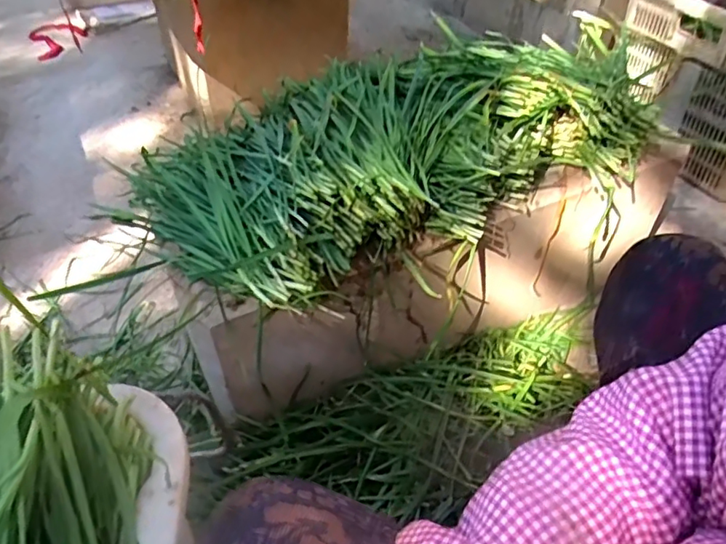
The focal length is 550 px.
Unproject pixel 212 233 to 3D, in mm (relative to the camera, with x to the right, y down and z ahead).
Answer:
(-174, -44, 642)

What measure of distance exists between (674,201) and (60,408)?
4.720 ft

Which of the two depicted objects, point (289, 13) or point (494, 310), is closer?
point (494, 310)

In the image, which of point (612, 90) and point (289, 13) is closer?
point (612, 90)

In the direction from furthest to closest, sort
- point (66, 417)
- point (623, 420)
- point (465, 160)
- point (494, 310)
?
point (494, 310)
point (465, 160)
point (66, 417)
point (623, 420)

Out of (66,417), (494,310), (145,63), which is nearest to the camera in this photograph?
(66,417)

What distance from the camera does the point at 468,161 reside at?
0.69m

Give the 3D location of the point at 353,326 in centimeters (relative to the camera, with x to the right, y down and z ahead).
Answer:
(-1.3, 7.4, 74.9)

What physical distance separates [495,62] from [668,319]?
0.45 m

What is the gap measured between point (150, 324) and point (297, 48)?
726 millimetres

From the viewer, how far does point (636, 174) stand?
0.86 meters

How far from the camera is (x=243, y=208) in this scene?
62.7cm

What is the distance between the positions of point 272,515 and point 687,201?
4.547 ft

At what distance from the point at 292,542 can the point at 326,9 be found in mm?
1160

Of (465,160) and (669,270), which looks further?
(465,160)

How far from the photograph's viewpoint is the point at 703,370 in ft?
1.06

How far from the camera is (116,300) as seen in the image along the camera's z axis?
3.381 feet

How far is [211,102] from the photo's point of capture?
1340mm

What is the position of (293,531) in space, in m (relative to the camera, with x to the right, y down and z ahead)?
(-0.042, 0.157, 0.336)

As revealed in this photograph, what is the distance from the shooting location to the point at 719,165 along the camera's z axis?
1.28 meters

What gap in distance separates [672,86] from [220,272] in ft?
3.86

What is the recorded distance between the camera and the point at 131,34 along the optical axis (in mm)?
1821

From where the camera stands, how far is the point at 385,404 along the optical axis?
0.79m
